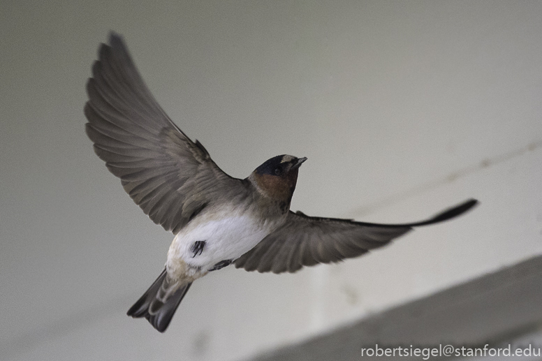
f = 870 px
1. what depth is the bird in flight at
53.4 cm
